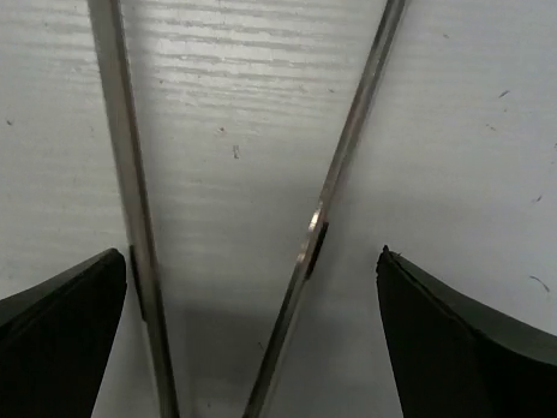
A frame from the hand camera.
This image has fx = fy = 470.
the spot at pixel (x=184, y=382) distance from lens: 6.4 in
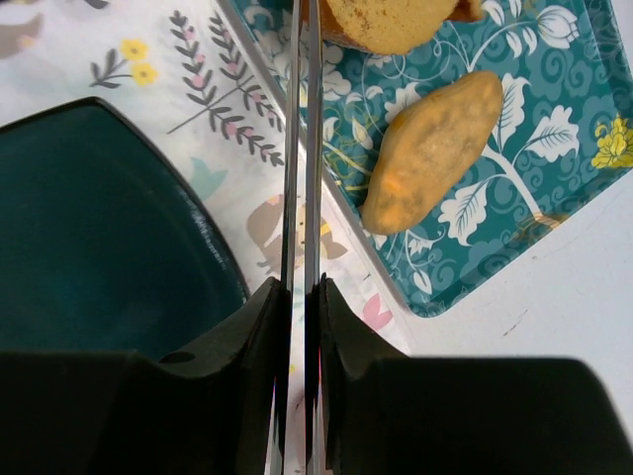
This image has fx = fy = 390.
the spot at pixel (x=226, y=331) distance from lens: 3.6 in
